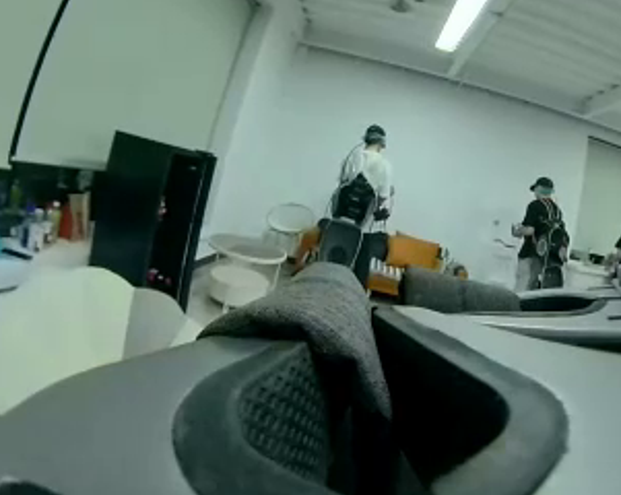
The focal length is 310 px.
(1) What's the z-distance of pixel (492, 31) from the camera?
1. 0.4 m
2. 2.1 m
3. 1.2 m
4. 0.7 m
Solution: 2
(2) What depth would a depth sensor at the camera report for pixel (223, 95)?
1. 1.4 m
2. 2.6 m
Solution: 2
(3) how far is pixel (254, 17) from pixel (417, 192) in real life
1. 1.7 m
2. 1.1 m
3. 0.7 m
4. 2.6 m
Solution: 4
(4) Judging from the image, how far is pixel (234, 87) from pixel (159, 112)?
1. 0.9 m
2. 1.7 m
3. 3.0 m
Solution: 1
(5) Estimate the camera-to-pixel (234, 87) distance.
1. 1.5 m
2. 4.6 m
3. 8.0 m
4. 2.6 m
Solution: 4
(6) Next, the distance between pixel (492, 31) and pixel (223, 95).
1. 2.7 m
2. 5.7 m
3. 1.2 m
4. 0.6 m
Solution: 1
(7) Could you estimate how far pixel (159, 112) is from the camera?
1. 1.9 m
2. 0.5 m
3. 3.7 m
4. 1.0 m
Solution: 1
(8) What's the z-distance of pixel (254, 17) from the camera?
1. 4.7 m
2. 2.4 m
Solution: 2
